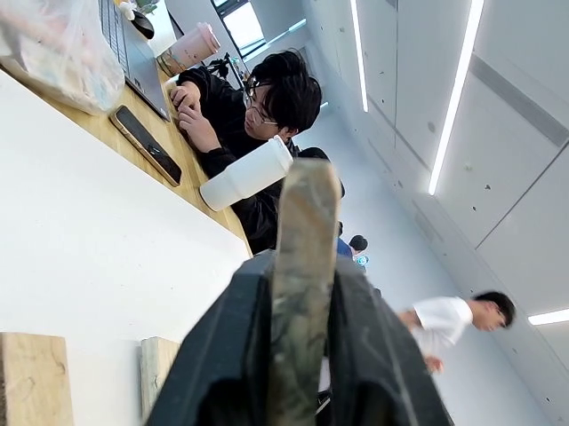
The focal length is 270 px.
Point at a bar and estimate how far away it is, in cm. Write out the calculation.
Pixel: (302, 267)
Endpoints: (271, 290), (330, 296)
Size in pixels = √((330 − 271)² + (296 − 290)²) = 59 px
Physical size ≈ 1.4 cm
Depth = focal length × physical size ÷ size in pixels = 270 × 1.4 ÷ 59 = 6.4 cm
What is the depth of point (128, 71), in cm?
54.2
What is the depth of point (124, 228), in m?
0.313
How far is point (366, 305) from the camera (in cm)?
6.2
